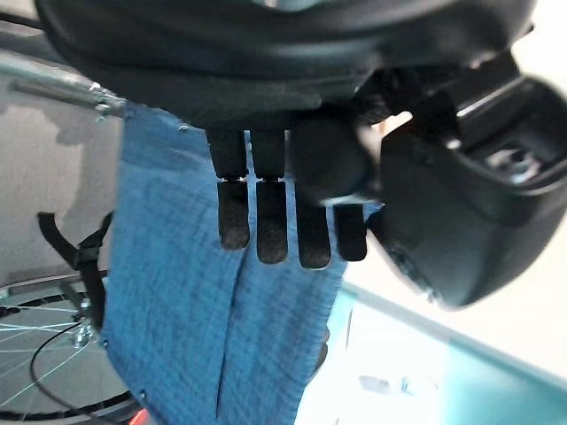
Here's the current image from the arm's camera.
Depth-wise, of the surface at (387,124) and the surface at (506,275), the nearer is the surface at (506,275).
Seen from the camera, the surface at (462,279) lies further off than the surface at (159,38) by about 1 inch.
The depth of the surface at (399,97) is 3 inches.
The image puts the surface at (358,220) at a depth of 6 inches.
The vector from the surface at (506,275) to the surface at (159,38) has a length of 3 inches.
